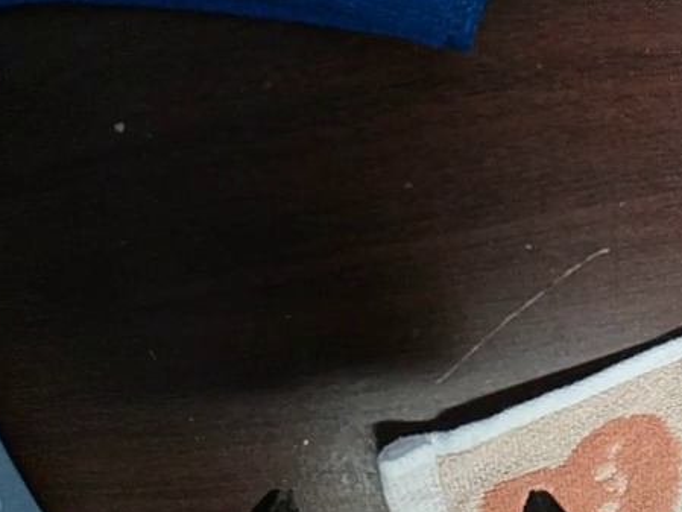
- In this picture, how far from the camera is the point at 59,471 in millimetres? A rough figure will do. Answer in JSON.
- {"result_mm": 130}
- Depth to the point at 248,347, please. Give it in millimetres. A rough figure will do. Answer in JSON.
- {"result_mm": 122}
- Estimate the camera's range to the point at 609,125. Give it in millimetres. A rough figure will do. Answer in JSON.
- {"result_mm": 110}
